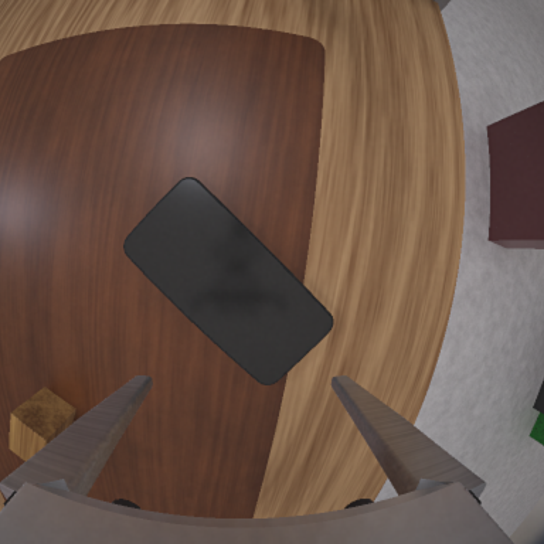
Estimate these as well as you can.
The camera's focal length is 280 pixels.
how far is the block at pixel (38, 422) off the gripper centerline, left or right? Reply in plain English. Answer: Compared with the fingertips, the block at pixel (38, 422) sits off to the side by 16.5cm left.
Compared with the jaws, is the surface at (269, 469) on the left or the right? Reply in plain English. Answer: With respect to the fingers, the surface at (269, 469) is located on the right.
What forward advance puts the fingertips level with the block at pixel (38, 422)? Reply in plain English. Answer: Only counting the approach direction, the block at pixel (38, 422) is forward of the fingertip plane by 4.1cm.
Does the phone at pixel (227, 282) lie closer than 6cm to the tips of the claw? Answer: no
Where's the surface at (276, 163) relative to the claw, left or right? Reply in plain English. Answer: The lateral correction needed for the surface at (276, 163) is to the right.
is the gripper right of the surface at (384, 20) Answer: no
